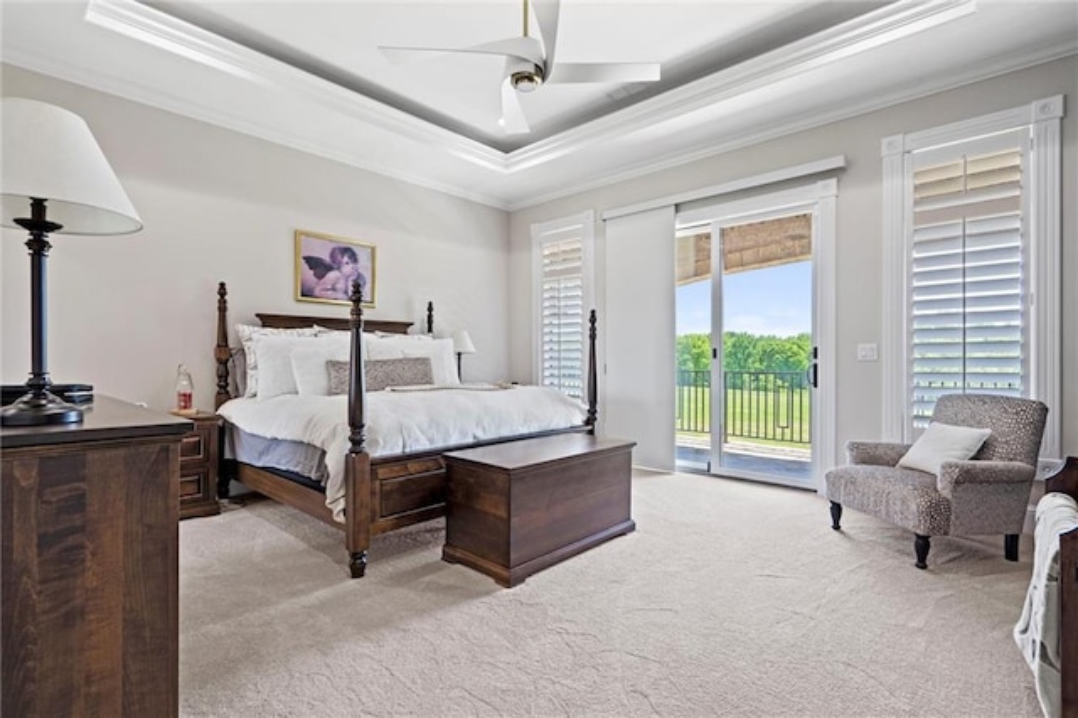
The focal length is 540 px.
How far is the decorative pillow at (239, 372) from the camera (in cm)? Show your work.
Opposite edges: (238, 346), (237, 397)
True size ≈ 39.3 cm
Size in pixels = √((238 − 237)² + (397 − 346)²) = 51 px
Distance = focal length × true size ÷ size in pixels = 540 × 39.3 ÷ 51 = 416.1 cm
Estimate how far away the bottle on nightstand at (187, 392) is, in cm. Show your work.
Opposite edges: (184, 365), (184, 415)
True size ≈ 35.2 cm
Size in pixels = 415 − 365 = 50 px
Distance = focal length × true size ÷ size in pixels = 540 × 35.2 ÷ 50 = 380.2 cm
